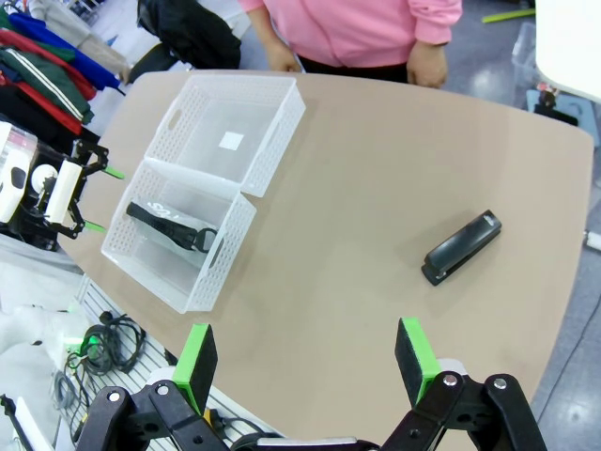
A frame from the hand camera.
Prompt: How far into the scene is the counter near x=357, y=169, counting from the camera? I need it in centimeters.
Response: 52.5 cm

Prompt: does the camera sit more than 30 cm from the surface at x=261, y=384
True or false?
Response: true

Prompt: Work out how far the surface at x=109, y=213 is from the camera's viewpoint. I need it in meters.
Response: 0.773 m

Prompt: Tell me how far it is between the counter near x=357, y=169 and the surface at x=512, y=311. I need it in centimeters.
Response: 31.2 cm

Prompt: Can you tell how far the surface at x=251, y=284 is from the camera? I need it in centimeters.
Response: 54.1 cm

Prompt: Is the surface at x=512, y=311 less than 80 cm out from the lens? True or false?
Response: true

